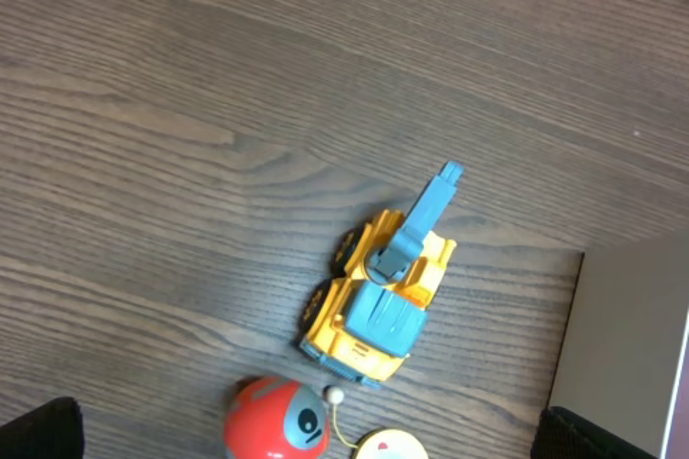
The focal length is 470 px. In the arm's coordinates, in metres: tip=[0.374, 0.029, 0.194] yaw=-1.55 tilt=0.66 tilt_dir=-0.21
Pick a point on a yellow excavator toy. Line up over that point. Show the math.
Yellow excavator toy: at (380, 298)
Spot straight below the gripper: (254, 368)
Offset right in the image ≈ 0.059 m
Offset up in the image ≈ 0.039 m
Image right, in the arm's axes = (cos(yaw), sin(yaw)) = (cos(-1.55), sin(-1.55)) = (0.021, -1.000)
Image up, in the arm's axes = (-sin(yaw), cos(yaw)) = (1.000, 0.021)
Move = offset right * image right + offset up * image up = 0.059 * (0.021, -1.000) + 0.039 * (1.000, 0.021) = (0.040, -0.058) m
Target = tip + move = (0.374, 0.029) + (0.040, -0.058) = (0.414, -0.029) m
Distance to move = sqrt(0.040^2 + (-0.058)^2) = 0.070 m
Lined up already (within 0.02 m)? 0.070 >= 0.02, so no
